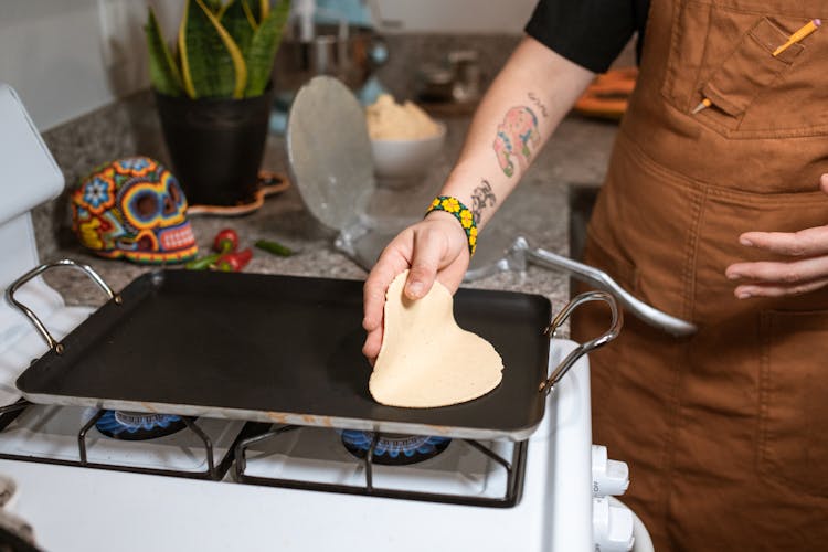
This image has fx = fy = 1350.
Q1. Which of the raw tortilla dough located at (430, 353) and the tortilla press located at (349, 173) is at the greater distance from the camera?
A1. The tortilla press

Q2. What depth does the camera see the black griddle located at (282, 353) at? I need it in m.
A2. 1.174 metres

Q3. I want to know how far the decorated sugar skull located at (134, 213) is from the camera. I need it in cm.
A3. 138.9 centimetres

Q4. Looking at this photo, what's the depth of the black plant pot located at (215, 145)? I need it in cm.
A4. 149.8 centimetres

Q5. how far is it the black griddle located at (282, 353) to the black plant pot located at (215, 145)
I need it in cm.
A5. 40.1 centimetres

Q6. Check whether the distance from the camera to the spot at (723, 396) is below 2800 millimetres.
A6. Yes

